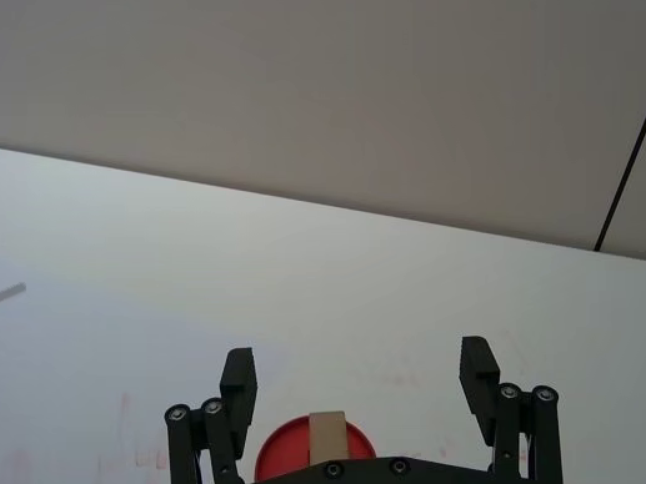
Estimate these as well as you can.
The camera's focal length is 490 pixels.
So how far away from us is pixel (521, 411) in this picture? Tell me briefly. It's about 14.7 centimeters away.
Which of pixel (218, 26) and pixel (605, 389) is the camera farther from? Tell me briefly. Farther: pixel (218, 26)
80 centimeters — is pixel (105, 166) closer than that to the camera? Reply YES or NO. YES
